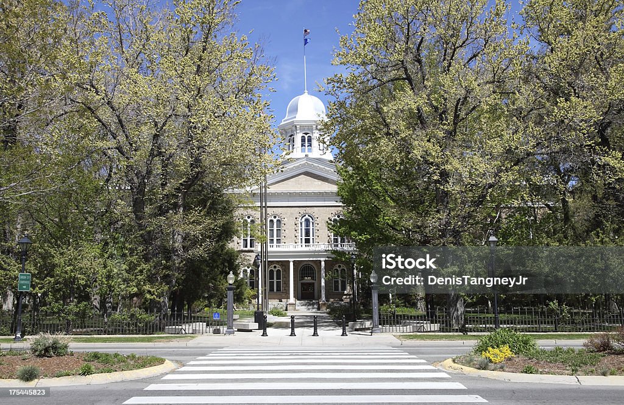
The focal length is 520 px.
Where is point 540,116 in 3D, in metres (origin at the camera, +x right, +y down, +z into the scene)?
(10.60, -3.98, 24.12)

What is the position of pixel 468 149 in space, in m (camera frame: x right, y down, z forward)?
(7.01, -2.37, 23.27)

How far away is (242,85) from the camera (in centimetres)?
2577

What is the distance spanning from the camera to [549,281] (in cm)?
2469

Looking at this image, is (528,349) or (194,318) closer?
(528,349)

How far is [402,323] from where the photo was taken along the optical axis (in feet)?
79.8

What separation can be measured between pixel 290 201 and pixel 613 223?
32.7m

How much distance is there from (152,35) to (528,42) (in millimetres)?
17029

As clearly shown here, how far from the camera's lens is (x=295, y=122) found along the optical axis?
65.3 meters

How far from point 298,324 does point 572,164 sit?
16.7 meters

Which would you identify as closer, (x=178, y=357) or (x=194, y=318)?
(x=178, y=357)

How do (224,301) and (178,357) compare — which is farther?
(224,301)

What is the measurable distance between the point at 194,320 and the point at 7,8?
53.8 feet

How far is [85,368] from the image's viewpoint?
10203 mm

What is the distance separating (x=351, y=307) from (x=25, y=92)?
24.2 meters

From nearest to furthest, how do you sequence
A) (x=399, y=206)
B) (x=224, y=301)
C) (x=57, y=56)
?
(x=57, y=56) → (x=399, y=206) → (x=224, y=301)

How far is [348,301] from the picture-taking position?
50.2m

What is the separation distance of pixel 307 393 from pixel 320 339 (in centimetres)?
1191

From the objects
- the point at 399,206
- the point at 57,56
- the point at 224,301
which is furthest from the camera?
the point at 224,301

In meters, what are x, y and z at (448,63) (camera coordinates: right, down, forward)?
(6.34, -6.46, 24.12)

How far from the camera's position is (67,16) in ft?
79.7

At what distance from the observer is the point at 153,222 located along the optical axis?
23875 millimetres

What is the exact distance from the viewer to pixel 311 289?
5325cm
